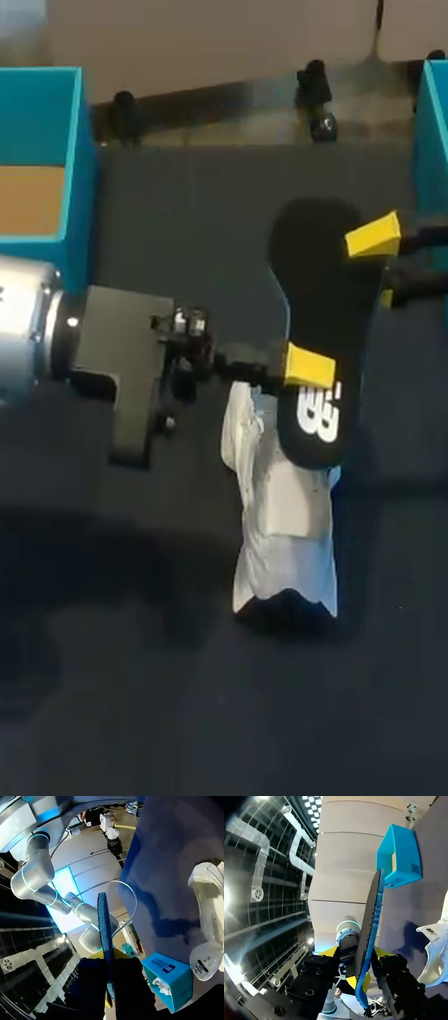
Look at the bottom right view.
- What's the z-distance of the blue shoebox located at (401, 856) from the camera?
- approx. 30.6 centimeters
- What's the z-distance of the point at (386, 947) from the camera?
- approx. 67.3 centimeters
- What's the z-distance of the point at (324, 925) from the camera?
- approx. 202.9 centimeters
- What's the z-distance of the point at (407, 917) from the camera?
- approx. 42.4 centimeters
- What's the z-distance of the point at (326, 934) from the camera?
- approx. 212.4 centimeters
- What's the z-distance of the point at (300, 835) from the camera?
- approx. 373.4 centimeters
